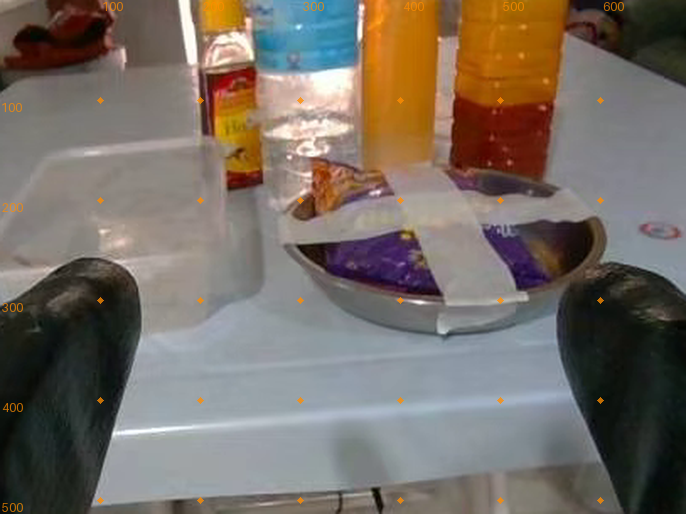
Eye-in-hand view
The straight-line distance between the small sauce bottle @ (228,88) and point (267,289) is 17.9cm.
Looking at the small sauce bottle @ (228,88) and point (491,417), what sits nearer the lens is point (491,417).
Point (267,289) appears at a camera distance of 36.8cm.
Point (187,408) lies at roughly 28.1cm from the camera.
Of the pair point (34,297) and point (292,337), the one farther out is point (292,337).
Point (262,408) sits 27.9cm from the camera.
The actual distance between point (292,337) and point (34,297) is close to 24.9cm.
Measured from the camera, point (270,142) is 43.0cm away.
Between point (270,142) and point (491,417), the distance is 23.1cm.
